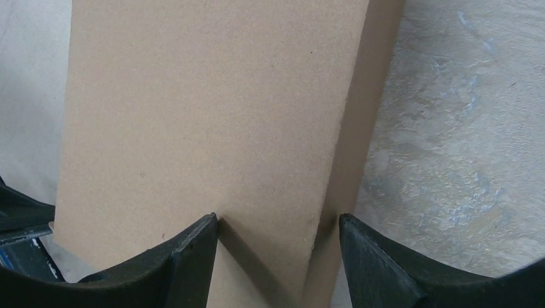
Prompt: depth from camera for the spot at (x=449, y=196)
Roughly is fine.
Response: 16 centimeters

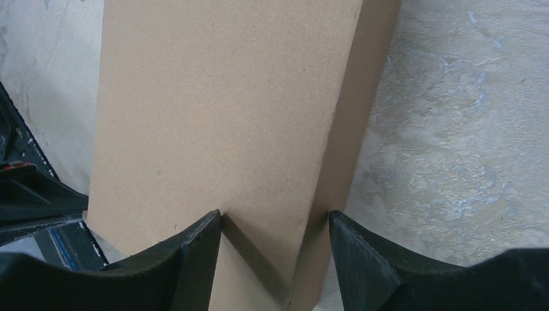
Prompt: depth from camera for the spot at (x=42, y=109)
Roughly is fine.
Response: 39 centimeters

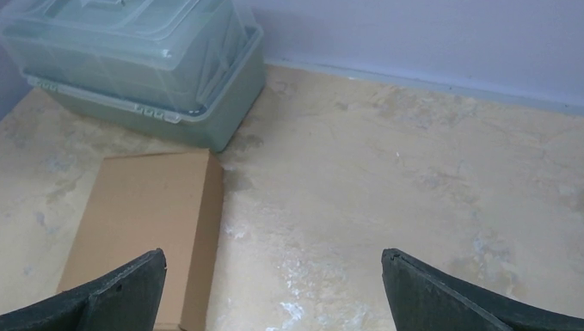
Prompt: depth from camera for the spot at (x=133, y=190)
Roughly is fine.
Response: 54 centimeters

